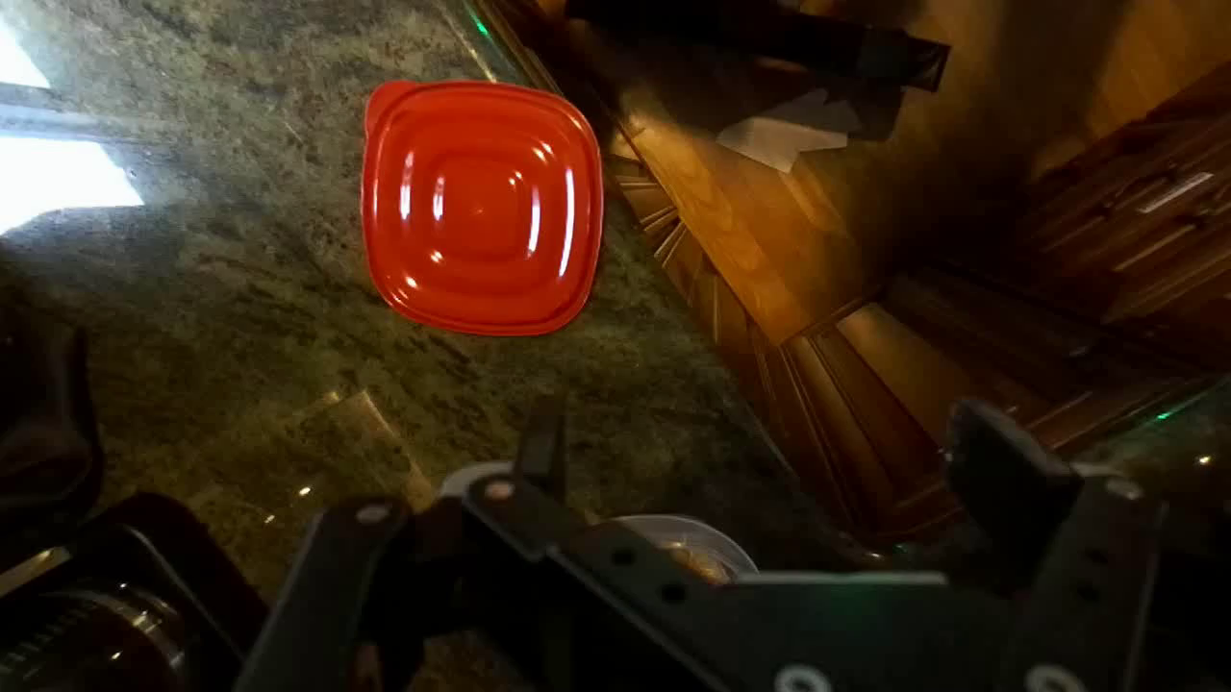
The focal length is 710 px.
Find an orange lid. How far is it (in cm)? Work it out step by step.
Position in the image: (483, 208)
Endpoints: (482, 82), (482, 335)
Span in pixels = 335 - 82 = 253 px
True span: about 16.5 cm
Depth = focal length * true span / span in pixels = 710 * 16.5 / 253 = 46.3 cm
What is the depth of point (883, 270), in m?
1.249
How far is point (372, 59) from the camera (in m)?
0.461
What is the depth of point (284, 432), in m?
0.542
